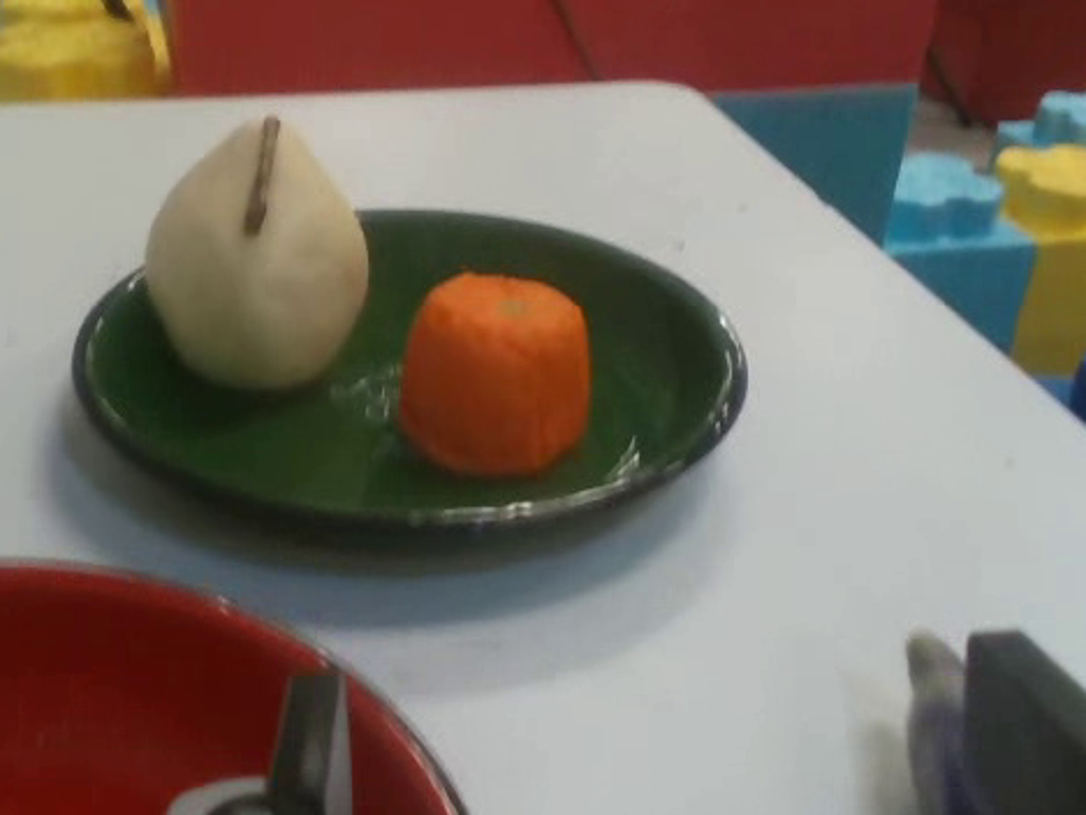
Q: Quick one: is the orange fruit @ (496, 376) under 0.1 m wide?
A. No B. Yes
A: B.
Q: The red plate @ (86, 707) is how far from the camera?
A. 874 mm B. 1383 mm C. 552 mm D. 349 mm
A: D.
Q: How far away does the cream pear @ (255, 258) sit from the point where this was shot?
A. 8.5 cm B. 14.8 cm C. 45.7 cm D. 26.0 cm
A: C.
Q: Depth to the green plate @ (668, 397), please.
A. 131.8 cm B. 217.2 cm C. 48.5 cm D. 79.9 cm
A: C.
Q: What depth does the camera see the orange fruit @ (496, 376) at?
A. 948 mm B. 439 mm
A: B.
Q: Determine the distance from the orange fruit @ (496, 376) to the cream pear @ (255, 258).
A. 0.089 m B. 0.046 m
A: A.
